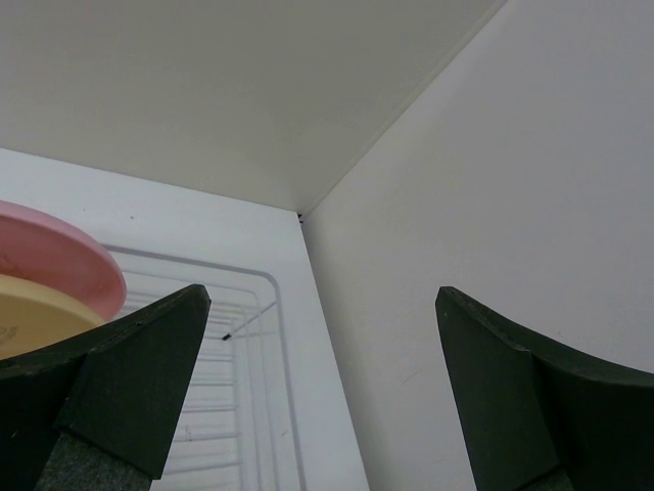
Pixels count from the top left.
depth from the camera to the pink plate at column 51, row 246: 28.5 cm.
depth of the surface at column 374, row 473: 54.3 cm.
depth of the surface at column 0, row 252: 27.5 cm.
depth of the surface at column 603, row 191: 38.9 cm.
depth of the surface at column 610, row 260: 37.6 cm.
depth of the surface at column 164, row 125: 51.8 cm.
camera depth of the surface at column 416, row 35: 50.5 cm.
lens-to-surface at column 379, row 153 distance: 64.1 cm.
